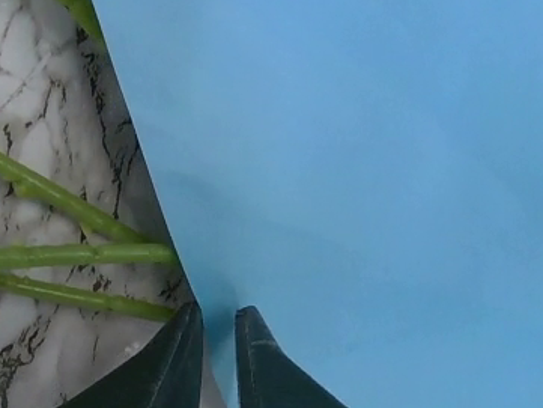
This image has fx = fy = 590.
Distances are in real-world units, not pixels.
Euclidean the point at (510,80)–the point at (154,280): 134 millimetres
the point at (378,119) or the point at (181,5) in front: The point at (181,5)
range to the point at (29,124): 139 millimetres
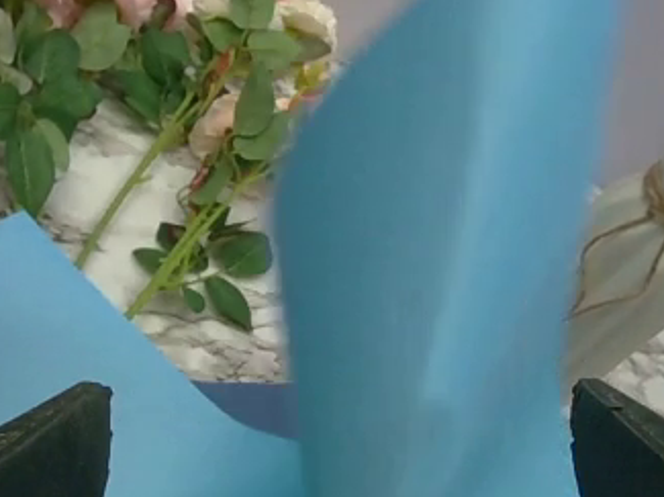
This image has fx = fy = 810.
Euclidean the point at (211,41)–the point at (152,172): 138 millimetres
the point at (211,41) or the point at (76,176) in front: The point at (76,176)
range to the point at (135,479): 397 millimetres
